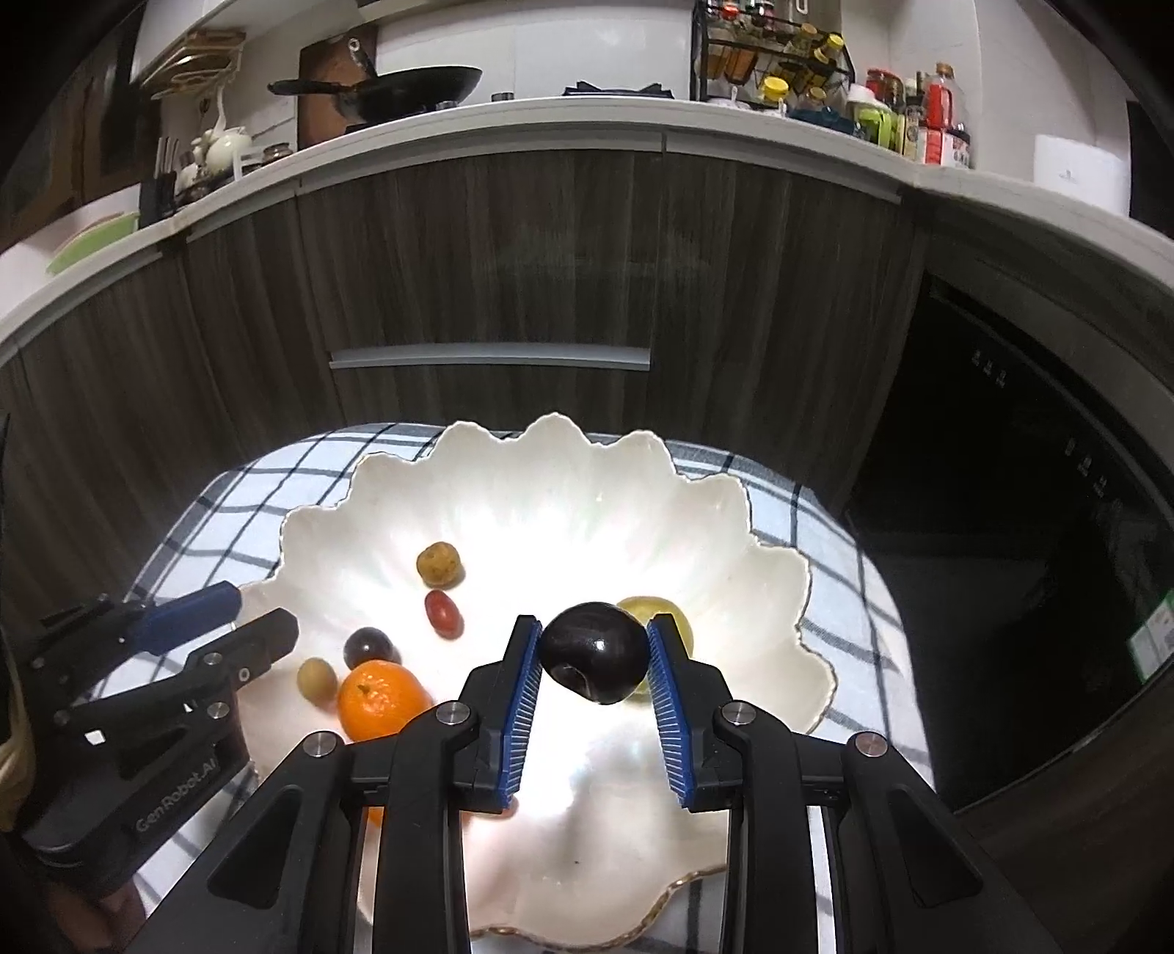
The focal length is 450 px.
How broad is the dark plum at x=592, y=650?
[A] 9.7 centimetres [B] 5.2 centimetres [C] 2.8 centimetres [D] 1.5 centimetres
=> C
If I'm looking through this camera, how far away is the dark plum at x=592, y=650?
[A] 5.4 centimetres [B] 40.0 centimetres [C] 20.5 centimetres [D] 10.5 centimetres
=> D
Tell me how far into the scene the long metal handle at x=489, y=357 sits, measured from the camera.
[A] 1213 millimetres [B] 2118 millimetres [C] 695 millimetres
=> C
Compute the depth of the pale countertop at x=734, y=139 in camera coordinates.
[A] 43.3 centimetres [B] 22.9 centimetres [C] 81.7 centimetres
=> A
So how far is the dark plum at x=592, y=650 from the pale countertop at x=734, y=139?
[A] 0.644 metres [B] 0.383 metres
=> A
